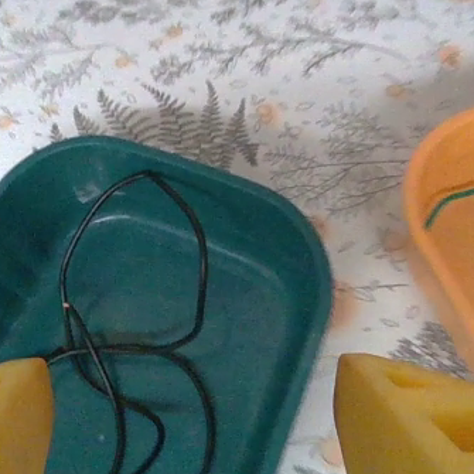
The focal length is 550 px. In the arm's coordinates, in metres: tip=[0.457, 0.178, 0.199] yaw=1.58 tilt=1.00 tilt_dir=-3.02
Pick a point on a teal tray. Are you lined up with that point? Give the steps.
Teal tray: at (296, 261)
Going straight down, the gripper lands at: (260, 460)
Gap right in the image ≈ 0.025 m
Gap up in the image ≈ 0.079 m
Image right, in the arm's axes = (cos(yaw), sin(yaw)) = (cos(1.58), sin(1.58)) = (-0.009, 1.000)
Image up, in the arm's axes = (-sin(yaw), cos(yaw)) = (-1.000, -0.009)
Move = gap right × image right + gap up × image up = 0.025 × (-0.009, 1.000) + 0.079 × (-1.000, -0.009) = (-0.079, 0.024) m
Goal = tip + move = (0.457, 0.178) + (-0.079, 0.024) = (0.378, 0.202) m
Distance to move = √((-0.079)² + 0.024²) = 0.083 m
Lined up (within 0.02 m)? 0.083 ≥ 0.02, so no
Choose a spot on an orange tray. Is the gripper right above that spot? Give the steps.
Orange tray: at (466, 204)
Going straight down, the gripper lands at: (260, 460)
Gap right in the image ≈ 0.115 m
Gap up in the image ≈ 0.114 m
Image right, in the arm's axes = (cos(yaw), sin(yaw)) = (cos(1.58), sin(1.58)) = (-0.009, 1.000)
Image up, in the arm's axes = (-sin(yaw), cos(yaw)) = (-1.000, -0.009)
Move = gap right × image right + gap up × image up = 0.115 × (-0.009, 1.000) + 0.114 × (-1.000, -0.009) = (-0.115, 0.114) m
Goal = tip + move = (0.457, 0.178) + (-0.115, 0.114) = (0.342, 0.292) m
Distance to move = √((-0.115)² + 0.114²) = 0.162 m
Lined up (within 0.02 m)? 0.162 ≥ 0.02, so no
